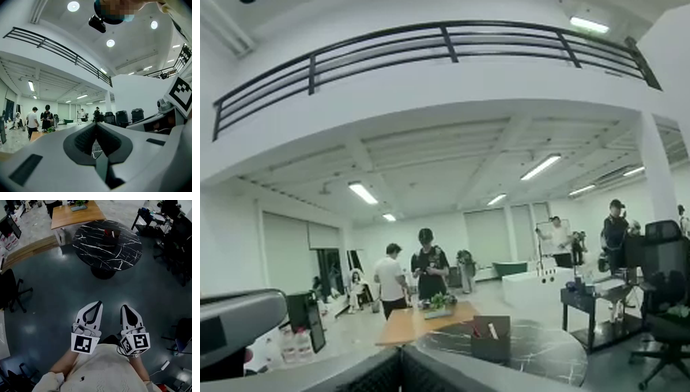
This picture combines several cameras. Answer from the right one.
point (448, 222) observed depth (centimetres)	562.6
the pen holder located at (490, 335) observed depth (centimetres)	75.5
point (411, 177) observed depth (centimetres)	404.3
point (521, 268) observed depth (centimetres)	537.9
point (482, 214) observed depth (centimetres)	589.1
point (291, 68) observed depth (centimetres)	201.2
